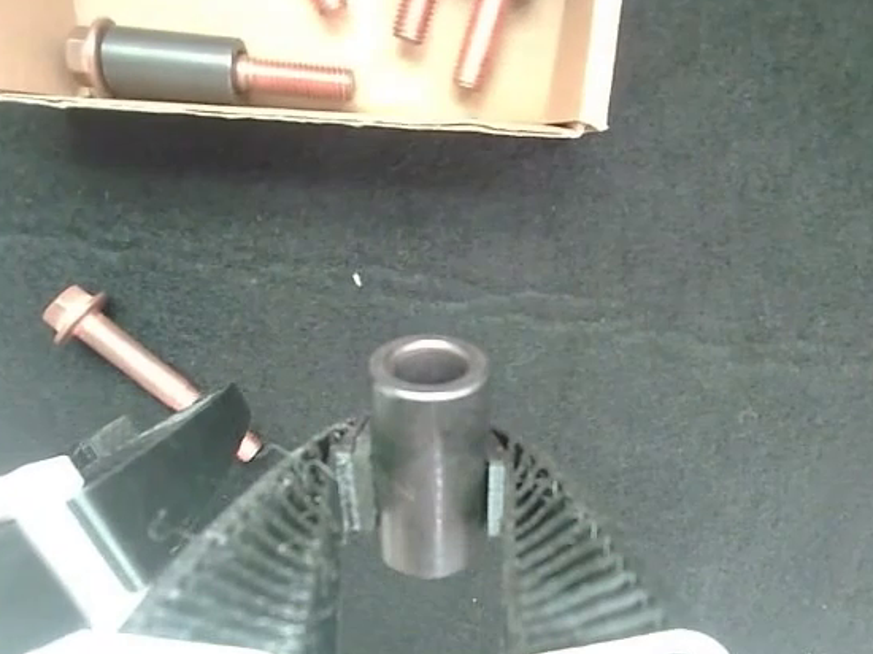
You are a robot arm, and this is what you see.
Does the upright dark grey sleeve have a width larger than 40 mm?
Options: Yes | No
No
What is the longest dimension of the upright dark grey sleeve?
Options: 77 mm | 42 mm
42 mm
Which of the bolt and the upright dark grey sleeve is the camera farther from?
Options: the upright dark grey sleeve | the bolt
the bolt
